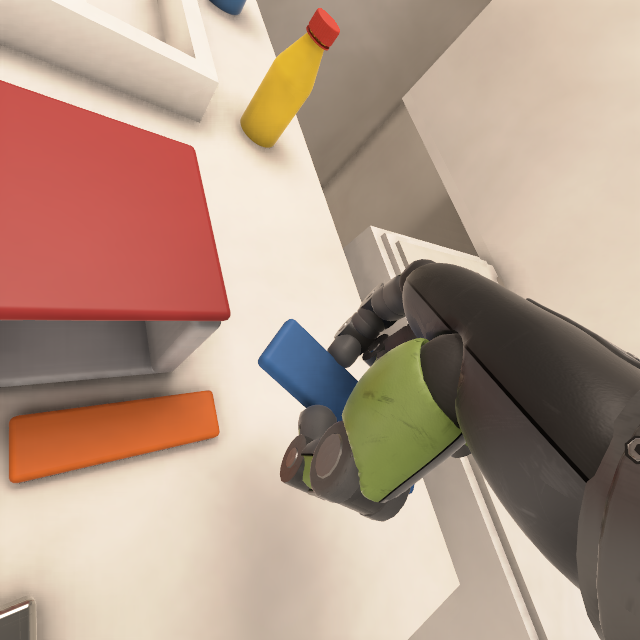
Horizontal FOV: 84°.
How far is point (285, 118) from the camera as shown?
0.366 m

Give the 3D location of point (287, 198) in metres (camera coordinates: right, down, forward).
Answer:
(-0.035, -0.132, 0.383)

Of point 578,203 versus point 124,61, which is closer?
point 124,61

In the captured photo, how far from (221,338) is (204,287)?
99mm

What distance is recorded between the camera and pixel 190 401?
0.217 meters

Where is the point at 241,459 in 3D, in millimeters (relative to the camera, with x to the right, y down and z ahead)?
(-51, 91, 230)

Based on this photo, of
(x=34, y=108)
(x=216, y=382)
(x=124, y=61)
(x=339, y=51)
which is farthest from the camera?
(x=339, y=51)

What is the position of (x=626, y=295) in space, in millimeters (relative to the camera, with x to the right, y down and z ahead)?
(485, -39, 558)

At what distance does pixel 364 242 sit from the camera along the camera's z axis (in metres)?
0.502

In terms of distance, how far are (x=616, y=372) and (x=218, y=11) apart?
23.77 inches

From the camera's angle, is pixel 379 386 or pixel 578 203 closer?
pixel 379 386

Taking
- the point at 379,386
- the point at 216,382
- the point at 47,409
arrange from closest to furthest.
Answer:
the point at 379,386
the point at 47,409
the point at 216,382

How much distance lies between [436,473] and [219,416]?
0.981ft

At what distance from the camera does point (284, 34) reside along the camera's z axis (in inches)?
42.31

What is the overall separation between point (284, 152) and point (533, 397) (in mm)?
421

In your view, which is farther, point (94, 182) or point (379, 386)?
point (94, 182)

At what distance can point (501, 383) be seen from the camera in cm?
6.8

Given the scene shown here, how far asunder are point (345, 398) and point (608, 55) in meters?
0.775

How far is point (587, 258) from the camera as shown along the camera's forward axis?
23.45 inches

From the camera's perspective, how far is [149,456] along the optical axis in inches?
7.80

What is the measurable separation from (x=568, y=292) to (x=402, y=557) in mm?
552

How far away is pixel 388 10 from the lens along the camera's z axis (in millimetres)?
1094

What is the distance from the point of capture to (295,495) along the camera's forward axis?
243 millimetres
